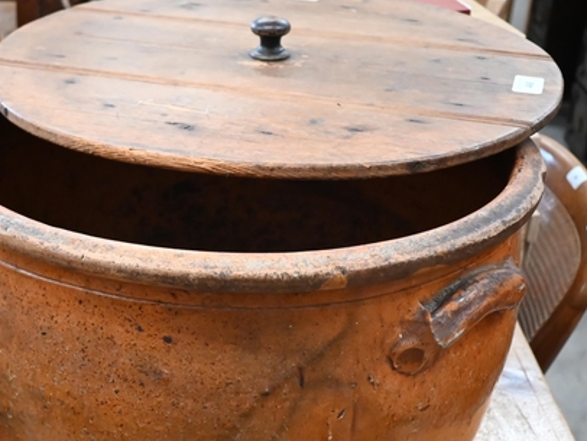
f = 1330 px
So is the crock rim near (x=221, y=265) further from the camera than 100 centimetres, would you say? No
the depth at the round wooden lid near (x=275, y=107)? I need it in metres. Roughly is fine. 1.02 metres
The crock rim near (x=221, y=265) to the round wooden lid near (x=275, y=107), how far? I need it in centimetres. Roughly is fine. 20 centimetres
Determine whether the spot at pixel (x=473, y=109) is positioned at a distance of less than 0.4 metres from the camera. No
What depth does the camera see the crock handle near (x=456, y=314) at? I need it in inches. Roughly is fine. 36 inches
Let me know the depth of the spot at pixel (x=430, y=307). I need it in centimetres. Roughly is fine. 92 centimetres
